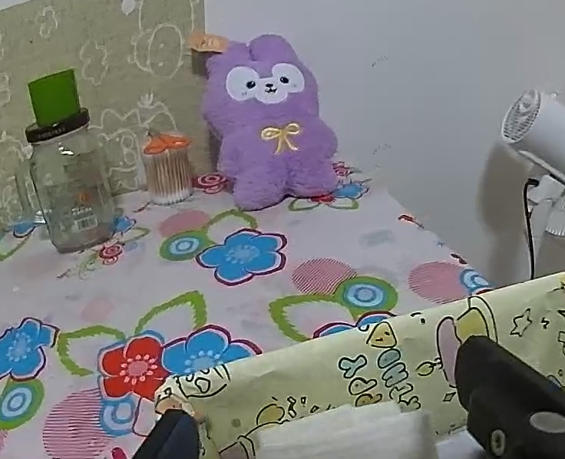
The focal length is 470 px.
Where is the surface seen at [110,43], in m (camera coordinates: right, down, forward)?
(-0.220, -0.236, 0.536)

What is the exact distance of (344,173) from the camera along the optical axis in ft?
1.923

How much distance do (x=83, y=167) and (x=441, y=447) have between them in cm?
41.5

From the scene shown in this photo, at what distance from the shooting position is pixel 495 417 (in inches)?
2.98

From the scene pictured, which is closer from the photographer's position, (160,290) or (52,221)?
(160,290)

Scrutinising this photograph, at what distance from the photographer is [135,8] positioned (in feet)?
1.726

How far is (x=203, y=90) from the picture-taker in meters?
0.597

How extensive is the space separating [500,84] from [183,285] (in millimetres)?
612

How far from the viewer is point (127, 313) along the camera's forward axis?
1.227 feet

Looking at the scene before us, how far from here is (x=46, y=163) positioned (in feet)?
1.432

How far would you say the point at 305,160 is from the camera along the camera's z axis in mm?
513

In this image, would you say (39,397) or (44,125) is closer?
(39,397)

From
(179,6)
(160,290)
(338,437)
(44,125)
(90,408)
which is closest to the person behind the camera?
(338,437)

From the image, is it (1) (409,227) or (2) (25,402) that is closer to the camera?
(2) (25,402)

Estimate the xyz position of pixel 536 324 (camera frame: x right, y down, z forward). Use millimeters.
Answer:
(121, 44, 200)

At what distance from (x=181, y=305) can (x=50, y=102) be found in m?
0.251

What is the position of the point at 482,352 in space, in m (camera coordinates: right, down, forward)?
(0.046, 0.028, 0.099)

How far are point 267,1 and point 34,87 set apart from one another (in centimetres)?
30.9

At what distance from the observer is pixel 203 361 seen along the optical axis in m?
0.315

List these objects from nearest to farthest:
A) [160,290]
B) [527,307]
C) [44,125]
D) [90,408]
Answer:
[527,307]
[90,408]
[160,290]
[44,125]

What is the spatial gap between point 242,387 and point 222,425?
0.021 m

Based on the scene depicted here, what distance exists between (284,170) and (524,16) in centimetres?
51.2

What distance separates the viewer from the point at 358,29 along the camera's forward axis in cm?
61.3
